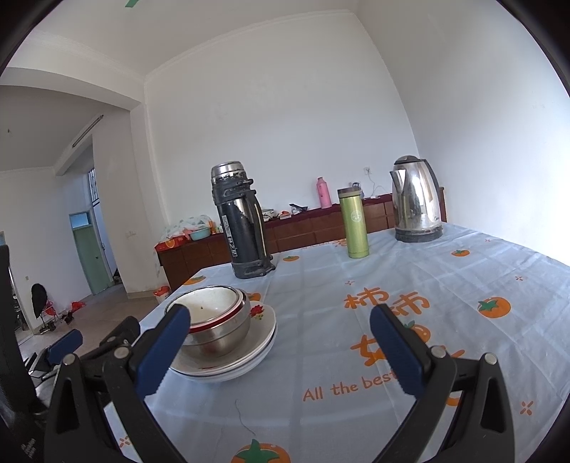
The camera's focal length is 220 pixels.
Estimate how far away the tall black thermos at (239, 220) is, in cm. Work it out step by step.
Actual span ≈ 12.1 cm
Endpoints: (221, 225), (262, 214)
Apparent span = √((262 - 221)² + (225 - 214)²) = 42 px
Depth = focal length · actual span / apparent span = 220 · 12.1 / 42 = 63.4 cm
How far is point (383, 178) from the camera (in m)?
2.40
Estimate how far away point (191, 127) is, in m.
2.57
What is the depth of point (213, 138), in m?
2.57
